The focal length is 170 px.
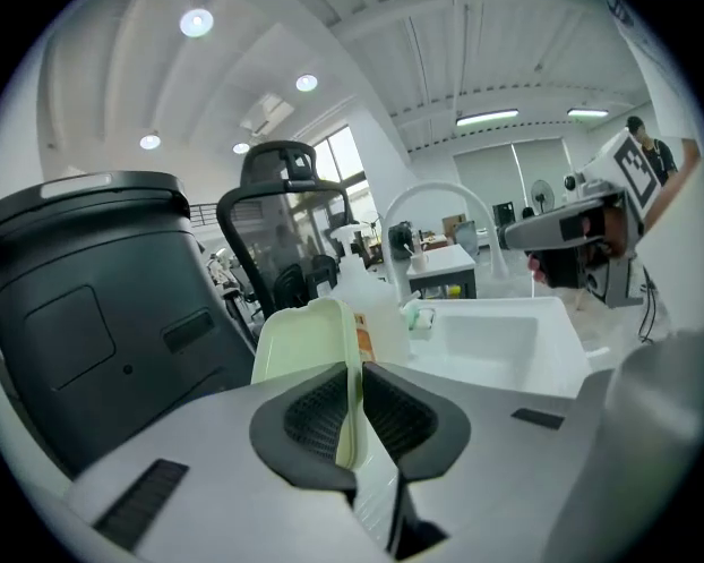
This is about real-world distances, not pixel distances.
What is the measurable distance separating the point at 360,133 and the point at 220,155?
15.837 feet

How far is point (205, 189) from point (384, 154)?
567.5cm

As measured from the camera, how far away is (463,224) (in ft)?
11.650

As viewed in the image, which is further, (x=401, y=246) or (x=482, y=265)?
(x=401, y=246)

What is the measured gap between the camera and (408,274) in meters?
1.058

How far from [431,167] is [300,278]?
4863 millimetres

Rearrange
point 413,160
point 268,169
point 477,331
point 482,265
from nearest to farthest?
1. point 477,331
2. point 268,169
3. point 482,265
4. point 413,160

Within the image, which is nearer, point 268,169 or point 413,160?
point 268,169

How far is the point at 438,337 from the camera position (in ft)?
1.492

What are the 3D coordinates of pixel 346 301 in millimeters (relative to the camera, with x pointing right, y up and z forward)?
(-7, -29, 238)

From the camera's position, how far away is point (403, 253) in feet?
13.833

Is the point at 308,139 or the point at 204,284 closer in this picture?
the point at 204,284

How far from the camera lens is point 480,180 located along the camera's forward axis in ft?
11.295

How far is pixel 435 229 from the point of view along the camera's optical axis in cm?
423.2

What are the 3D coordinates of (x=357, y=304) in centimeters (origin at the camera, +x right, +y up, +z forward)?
(0.7, -3.1, 23.1)

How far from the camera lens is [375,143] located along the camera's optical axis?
13.081 ft

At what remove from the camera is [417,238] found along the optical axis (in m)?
1.180

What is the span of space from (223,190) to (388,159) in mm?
5451

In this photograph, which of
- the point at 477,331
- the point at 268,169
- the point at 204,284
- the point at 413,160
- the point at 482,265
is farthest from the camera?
the point at 413,160

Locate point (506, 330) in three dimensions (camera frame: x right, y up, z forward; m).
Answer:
(0.412, -0.131, 0.355)

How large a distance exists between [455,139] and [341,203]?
497.4cm

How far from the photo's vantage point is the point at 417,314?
48.0 cm

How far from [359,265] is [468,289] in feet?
3.150
